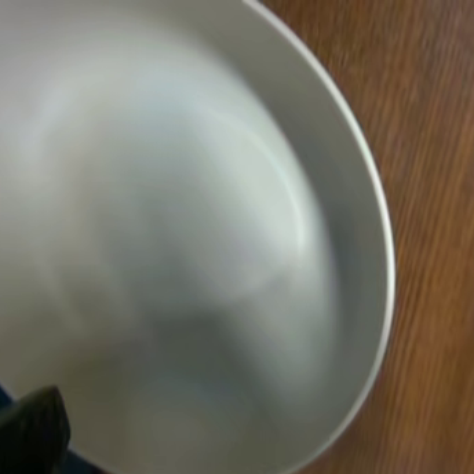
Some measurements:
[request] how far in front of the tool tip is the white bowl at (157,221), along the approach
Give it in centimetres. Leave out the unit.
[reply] 12.6
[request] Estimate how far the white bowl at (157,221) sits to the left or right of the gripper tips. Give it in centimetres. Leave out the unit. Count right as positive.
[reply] -5.9
